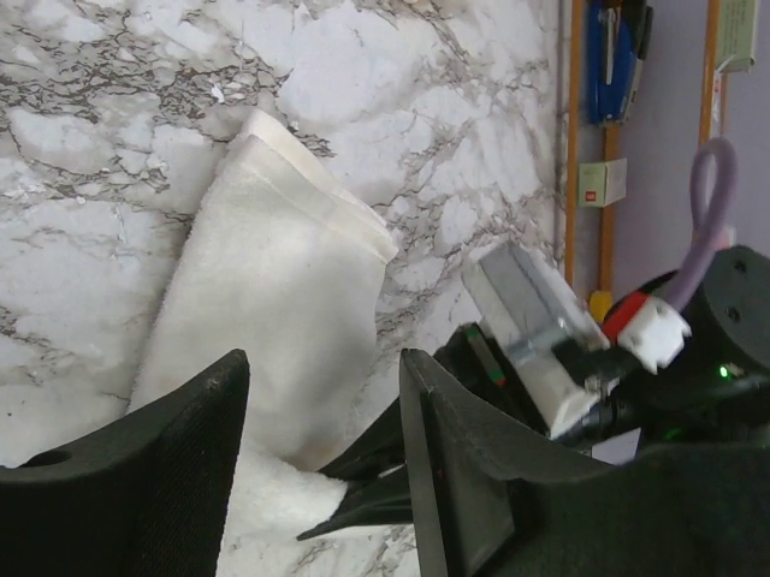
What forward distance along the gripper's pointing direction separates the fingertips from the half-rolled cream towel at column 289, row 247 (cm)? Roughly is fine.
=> roughly 13cm
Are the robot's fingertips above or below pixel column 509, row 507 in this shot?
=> above
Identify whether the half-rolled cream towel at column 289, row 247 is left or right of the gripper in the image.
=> left
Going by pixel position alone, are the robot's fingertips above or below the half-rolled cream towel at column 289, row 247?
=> below
